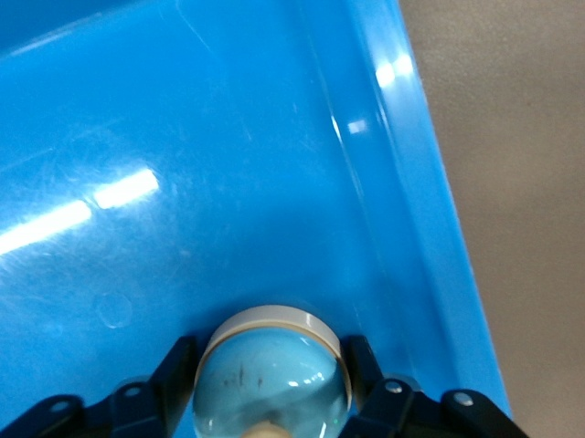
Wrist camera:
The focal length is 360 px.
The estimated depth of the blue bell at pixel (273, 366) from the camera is 11.3 cm.
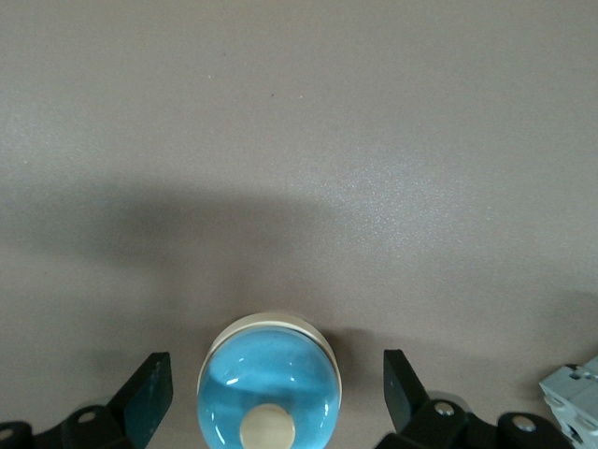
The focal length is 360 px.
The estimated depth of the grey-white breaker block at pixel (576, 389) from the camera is 15.7 cm.
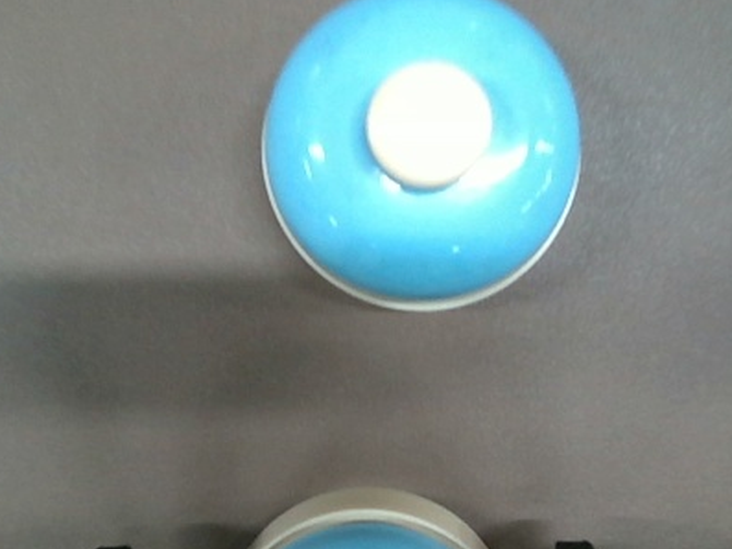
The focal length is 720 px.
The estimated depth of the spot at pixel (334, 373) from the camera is 15.1 cm.
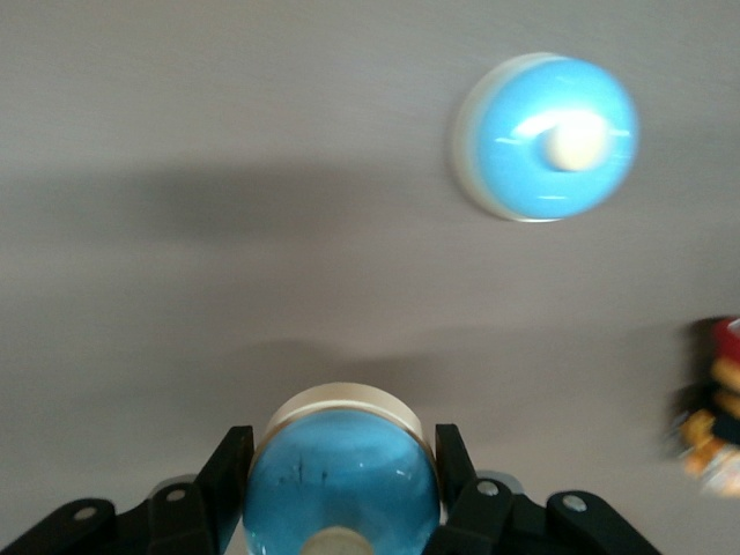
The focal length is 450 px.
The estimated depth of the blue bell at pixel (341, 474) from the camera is 11.2 cm.
